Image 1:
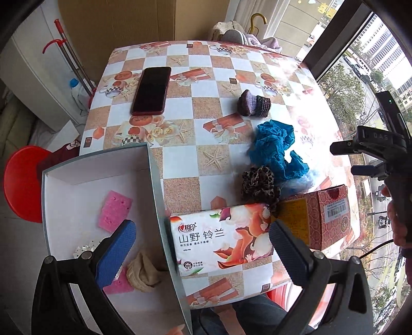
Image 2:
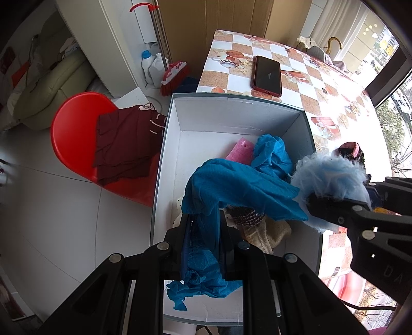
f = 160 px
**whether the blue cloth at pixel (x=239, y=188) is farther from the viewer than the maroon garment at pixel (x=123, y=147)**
No.

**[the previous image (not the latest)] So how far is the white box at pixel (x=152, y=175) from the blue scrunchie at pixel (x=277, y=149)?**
18.8 cm.

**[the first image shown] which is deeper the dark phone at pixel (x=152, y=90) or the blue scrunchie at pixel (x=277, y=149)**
The dark phone.

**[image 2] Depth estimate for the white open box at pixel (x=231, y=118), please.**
24.9 cm.

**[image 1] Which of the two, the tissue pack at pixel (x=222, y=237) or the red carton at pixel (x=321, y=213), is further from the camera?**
The tissue pack.

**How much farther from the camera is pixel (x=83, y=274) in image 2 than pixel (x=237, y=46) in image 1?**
28.7 cm.

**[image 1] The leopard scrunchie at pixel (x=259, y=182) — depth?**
24.1 cm.

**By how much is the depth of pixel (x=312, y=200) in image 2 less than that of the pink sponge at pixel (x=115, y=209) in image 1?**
14.9 cm.

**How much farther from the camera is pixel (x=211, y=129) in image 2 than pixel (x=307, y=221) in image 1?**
11.1 cm.

